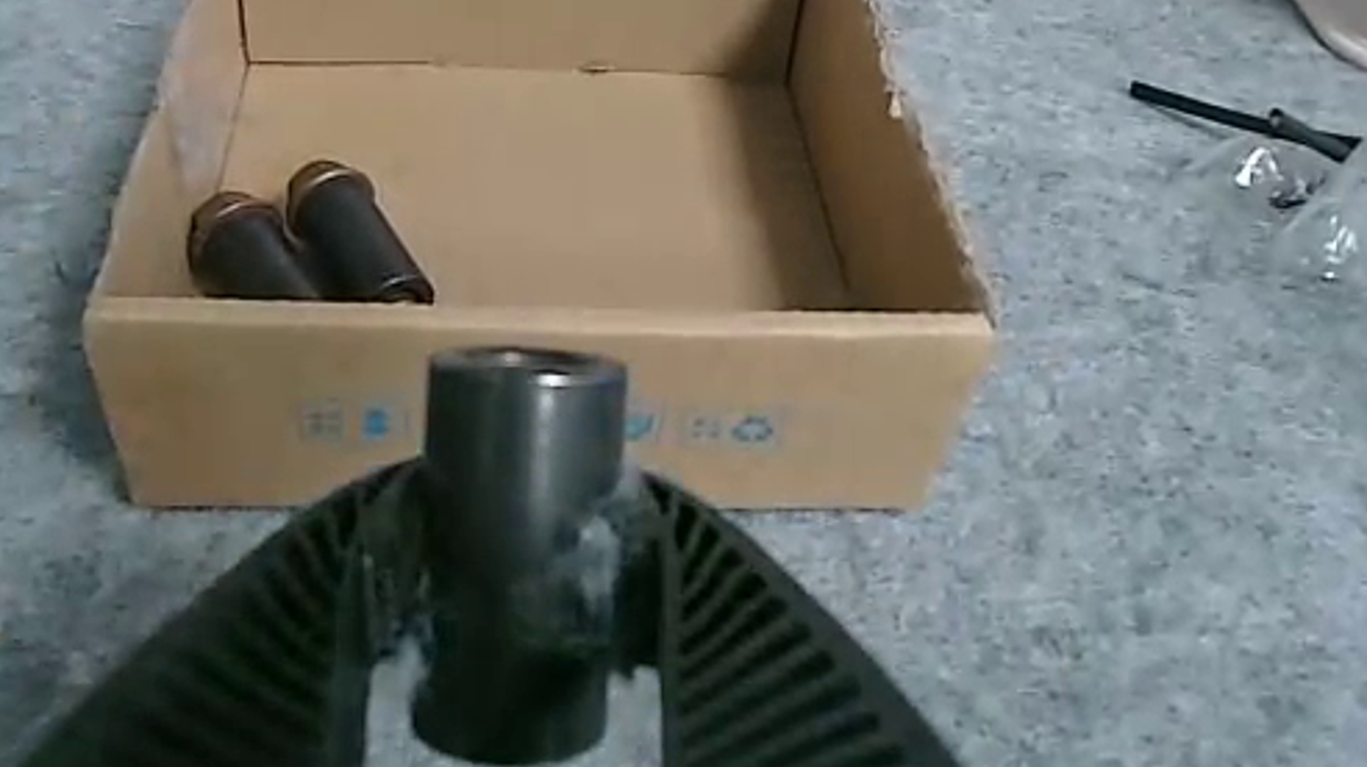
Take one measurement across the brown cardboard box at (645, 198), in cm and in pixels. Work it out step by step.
Real size ≈ 15.3 cm
Edge pixels: (124, 196), (943, 200)
Apparent size = √((943 - 124)² + (200 - 196)²) = 819 px
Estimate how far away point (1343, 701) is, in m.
0.223
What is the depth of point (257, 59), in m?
0.331
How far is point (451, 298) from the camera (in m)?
0.275
